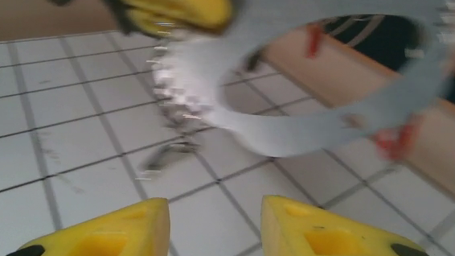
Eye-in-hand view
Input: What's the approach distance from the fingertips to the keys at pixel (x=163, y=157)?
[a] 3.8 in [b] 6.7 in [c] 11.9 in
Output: c
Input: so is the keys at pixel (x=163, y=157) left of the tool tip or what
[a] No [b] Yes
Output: b
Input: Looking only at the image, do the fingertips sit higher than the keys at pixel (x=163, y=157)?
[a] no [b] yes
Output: a
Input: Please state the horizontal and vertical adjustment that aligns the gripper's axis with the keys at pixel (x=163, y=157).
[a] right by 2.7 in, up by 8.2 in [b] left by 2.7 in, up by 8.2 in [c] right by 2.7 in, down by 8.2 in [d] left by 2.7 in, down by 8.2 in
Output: d
